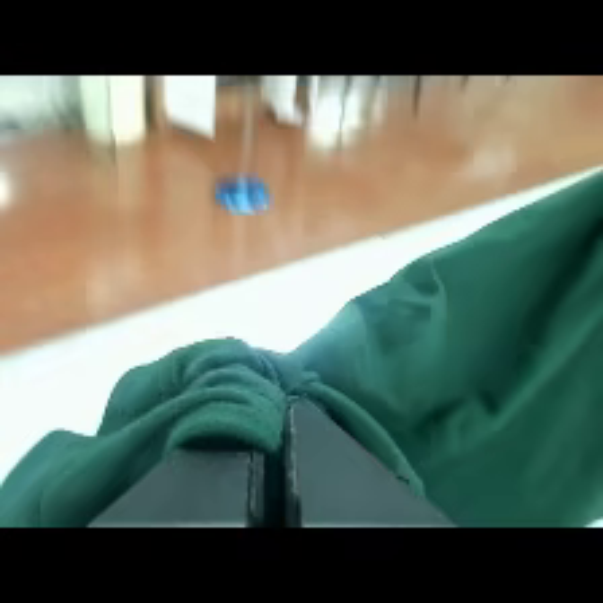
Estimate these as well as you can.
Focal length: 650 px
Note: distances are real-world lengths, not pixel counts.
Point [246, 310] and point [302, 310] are 87 mm apart.
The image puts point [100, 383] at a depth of 842 mm.
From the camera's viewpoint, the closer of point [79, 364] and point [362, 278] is point [79, 364].
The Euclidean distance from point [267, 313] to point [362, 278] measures 184 mm.
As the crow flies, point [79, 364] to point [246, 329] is 237 mm.
